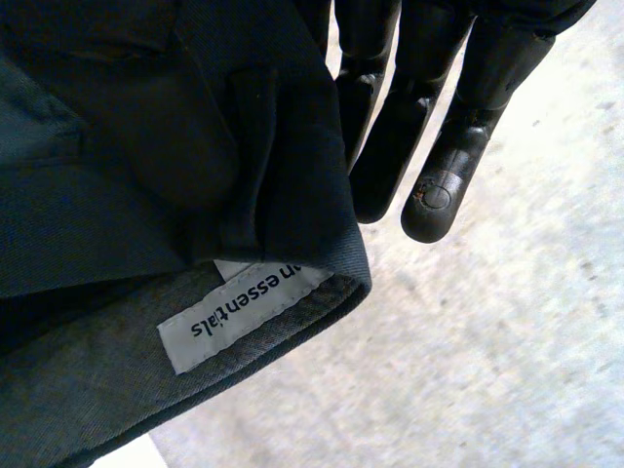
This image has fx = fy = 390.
Q: Determine the distance from the spot at pixel 465,325 to the spot at pixel 538,335.
A. 2.4 centimetres B. 7.4 centimetres C. 4.2 centimetres D. 12.8 centimetres
A: D. 12.8 centimetres
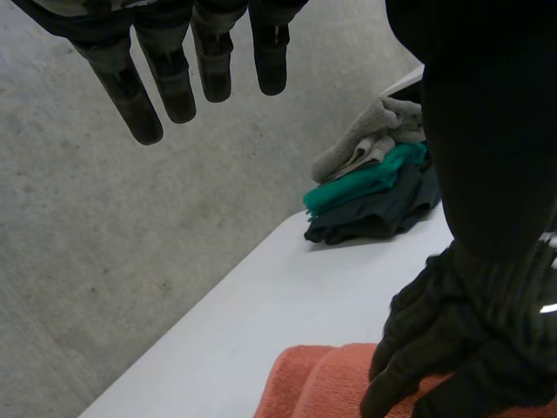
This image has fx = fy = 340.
Q: Determine the distance from the spot at pixel 257,273 to the towel at 318,383.
A. 23.8 centimetres B. 47.4 centimetres
A: B. 47.4 centimetres
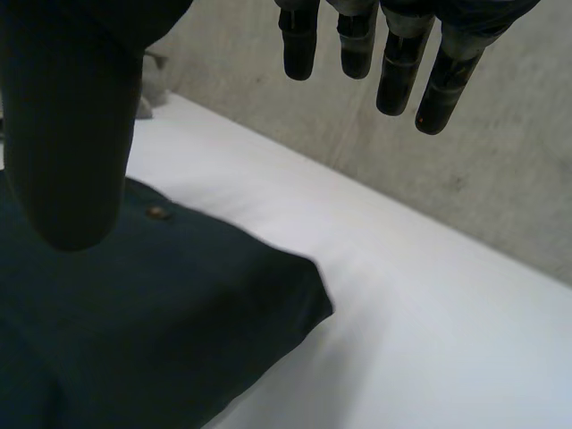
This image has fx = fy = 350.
Q: Determine the distance from the spot at pixel 410,317 to the spot at pixel 274,192.
A. 7.9 centimetres B. 14.0 centimetres C. 43.8 centimetres D. 24.8 centimetres
A: D. 24.8 centimetres
